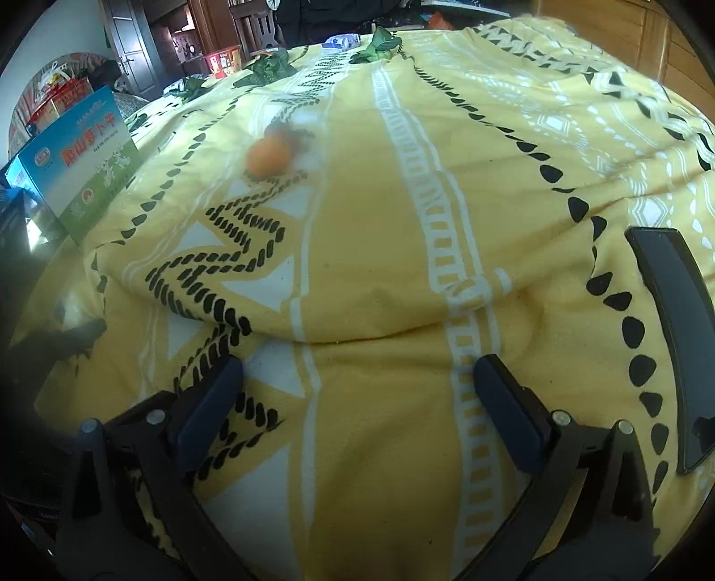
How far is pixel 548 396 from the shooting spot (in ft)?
0.27

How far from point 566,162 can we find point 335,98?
0.836 feet

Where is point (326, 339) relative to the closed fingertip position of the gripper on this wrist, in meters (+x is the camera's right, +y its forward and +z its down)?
(-0.011, -0.029, -0.016)

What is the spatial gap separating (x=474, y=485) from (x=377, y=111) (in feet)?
0.90

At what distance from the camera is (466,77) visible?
291 mm

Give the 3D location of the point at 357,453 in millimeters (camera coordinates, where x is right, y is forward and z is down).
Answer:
(1, 78, 55)

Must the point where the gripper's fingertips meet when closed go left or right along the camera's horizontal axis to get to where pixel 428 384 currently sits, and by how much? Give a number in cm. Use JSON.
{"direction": "right", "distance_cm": 2.7}

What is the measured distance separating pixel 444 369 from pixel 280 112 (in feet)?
0.95

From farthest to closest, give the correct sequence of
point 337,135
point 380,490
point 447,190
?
1. point 337,135
2. point 447,190
3. point 380,490

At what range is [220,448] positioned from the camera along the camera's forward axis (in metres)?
0.08

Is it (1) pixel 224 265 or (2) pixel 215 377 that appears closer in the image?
(2) pixel 215 377

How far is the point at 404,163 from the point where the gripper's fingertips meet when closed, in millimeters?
130

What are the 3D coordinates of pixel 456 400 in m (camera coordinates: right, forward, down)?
(0.038, 0.090, 0.043)

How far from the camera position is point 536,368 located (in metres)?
0.09

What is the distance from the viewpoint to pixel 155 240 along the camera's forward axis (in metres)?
0.17

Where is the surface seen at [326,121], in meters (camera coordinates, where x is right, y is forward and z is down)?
(-0.025, 0.223, -0.152)

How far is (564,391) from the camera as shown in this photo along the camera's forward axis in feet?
0.27

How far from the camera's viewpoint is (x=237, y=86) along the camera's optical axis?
425mm

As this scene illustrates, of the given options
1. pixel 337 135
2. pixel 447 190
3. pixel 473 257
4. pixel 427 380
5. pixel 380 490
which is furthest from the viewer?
pixel 337 135

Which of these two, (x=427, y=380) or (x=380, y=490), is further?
(x=427, y=380)

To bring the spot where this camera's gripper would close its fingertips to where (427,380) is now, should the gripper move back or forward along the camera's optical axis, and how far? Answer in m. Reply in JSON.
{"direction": "back", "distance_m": 0.035}

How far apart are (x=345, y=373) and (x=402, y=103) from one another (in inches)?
10.96

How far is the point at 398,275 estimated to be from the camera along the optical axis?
0.12 m

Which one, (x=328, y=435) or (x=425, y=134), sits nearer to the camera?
(x=328, y=435)

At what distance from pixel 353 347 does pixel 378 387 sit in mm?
18

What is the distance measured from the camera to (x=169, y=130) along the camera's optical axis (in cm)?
33.3

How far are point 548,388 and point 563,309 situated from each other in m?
0.04
